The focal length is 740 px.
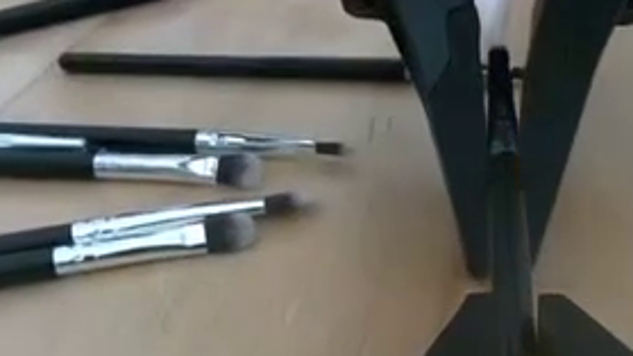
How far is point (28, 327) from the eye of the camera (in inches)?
5.99

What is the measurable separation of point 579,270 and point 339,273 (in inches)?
1.94

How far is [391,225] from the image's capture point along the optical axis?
163 millimetres

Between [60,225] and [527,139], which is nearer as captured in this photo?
[527,139]

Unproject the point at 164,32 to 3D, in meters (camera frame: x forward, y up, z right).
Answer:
(0.255, 0.047, -0.048)

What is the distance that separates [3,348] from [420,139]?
10.3 centimetres

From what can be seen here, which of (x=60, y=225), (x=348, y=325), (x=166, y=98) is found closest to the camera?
(x=348, y=325)

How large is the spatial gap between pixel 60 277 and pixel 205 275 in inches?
1.18

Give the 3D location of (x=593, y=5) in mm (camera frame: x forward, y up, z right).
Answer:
(134, 33, 52)

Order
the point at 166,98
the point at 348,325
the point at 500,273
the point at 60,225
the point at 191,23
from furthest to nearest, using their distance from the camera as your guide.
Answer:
the point at 191,23 > the point at 166,98 > the point at 60,225 > the point at 348,325 > the point at 500,273

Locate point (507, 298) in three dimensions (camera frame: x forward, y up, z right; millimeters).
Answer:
(100, -17, 27)

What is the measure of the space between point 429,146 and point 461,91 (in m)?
0.05

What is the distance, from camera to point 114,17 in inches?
10.57

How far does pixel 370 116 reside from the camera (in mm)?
200

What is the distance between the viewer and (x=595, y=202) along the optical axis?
0.16 meters

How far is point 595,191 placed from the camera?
0.16 metres

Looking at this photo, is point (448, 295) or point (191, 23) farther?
point (191, 23)

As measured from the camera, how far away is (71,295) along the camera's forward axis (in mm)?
158

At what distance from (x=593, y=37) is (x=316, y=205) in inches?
2.82

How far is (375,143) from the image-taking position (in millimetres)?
190

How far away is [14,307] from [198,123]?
0.230 feet

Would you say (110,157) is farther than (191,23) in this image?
No

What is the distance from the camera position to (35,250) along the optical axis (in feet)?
0.53
